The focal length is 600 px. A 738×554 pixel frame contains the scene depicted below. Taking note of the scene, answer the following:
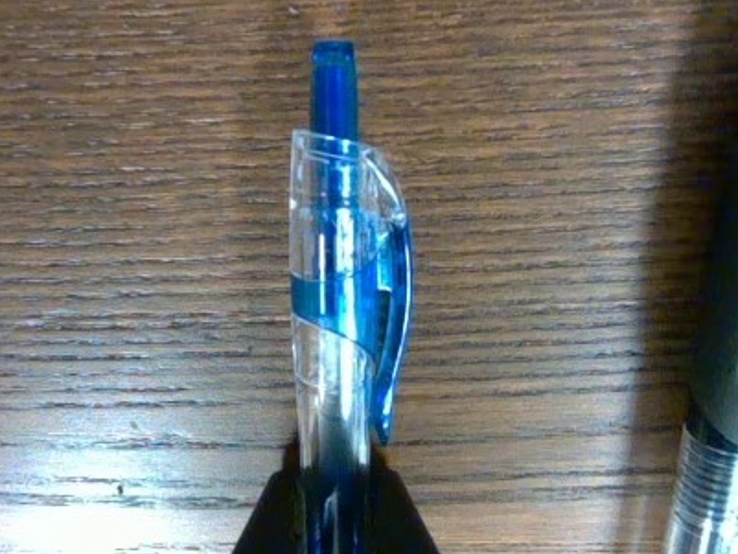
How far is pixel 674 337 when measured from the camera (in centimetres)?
8.7

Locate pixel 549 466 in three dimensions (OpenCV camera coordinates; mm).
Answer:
(28, 30, 94)

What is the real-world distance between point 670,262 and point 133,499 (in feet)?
0.301

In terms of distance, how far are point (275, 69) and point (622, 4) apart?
0.142 ft

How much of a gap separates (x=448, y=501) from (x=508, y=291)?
0.121 feet

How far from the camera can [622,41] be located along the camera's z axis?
75 mm

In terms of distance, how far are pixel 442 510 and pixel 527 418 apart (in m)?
0.021

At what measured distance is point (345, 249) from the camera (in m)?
0.075

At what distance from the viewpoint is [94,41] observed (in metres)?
0.076

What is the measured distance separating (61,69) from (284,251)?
0.124 ft

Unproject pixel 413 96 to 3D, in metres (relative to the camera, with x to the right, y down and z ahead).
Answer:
(0.006, -0.023, 0.078)

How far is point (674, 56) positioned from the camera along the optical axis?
75 millimetres

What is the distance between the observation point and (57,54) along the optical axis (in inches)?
3.03

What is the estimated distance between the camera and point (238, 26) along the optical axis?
0.076 meters

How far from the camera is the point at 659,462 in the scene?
9.4cm

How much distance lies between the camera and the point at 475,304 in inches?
3.40

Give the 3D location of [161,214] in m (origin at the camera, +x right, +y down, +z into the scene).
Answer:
(-0.029, -0.009, 0.083)
